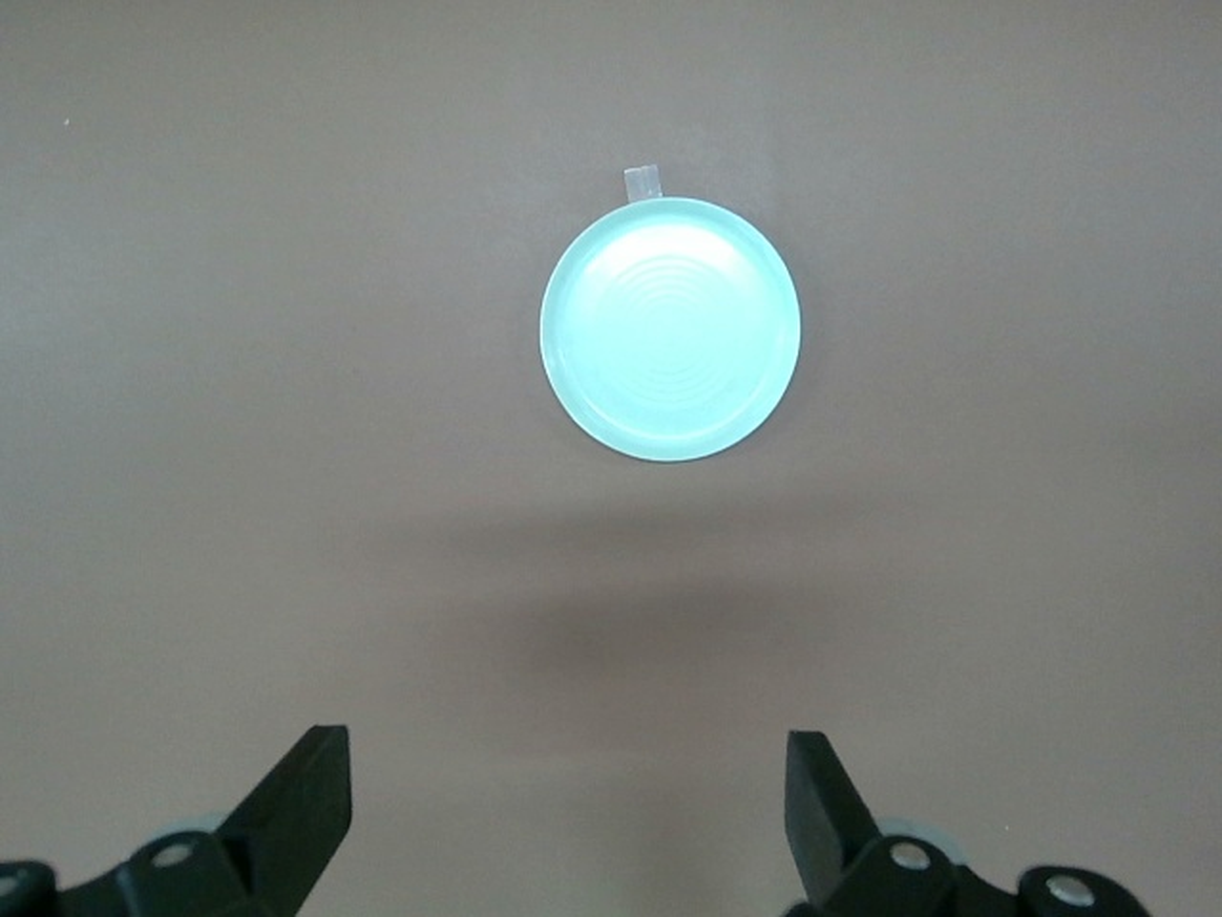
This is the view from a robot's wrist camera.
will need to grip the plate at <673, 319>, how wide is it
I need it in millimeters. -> Looks like 184 millimetres.
